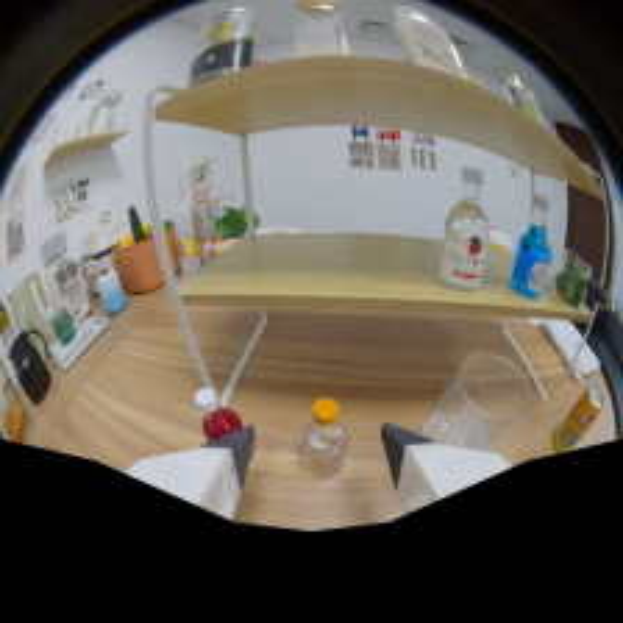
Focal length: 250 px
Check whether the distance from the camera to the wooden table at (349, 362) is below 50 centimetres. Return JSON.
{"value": true}
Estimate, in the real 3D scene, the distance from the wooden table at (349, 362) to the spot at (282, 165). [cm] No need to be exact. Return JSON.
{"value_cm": 186}
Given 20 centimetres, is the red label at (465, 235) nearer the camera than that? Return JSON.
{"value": true}
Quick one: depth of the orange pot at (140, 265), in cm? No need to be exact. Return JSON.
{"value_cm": 53}
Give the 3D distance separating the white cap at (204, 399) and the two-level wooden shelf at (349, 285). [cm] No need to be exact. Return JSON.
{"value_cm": 14}
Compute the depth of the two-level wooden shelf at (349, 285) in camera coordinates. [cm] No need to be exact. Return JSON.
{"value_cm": 18}
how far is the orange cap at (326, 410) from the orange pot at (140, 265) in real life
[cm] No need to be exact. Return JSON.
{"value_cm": 63}
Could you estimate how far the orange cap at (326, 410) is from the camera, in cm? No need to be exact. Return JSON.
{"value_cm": 16}
